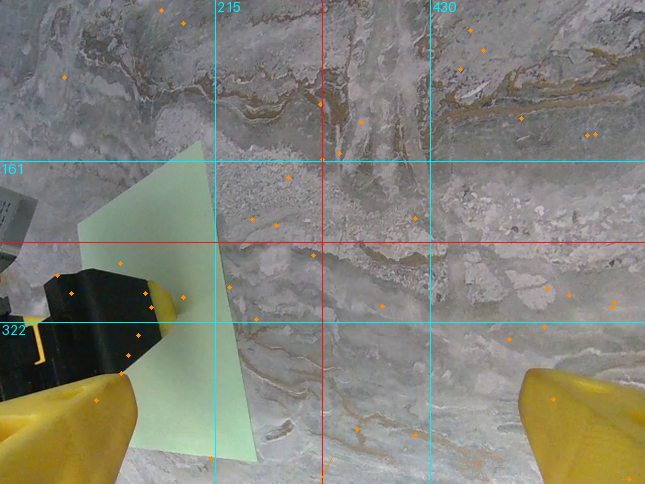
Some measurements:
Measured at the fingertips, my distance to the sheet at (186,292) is 7.5 inches.
